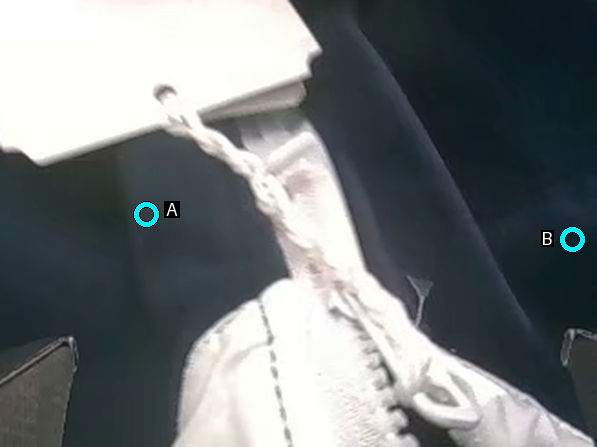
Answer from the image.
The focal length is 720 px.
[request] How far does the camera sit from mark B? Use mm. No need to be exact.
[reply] The depth is 154 millimeters.
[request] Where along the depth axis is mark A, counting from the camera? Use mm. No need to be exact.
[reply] 139 millimeters from the camera.
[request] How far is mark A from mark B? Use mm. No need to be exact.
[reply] The distance is about 87 millimeters.
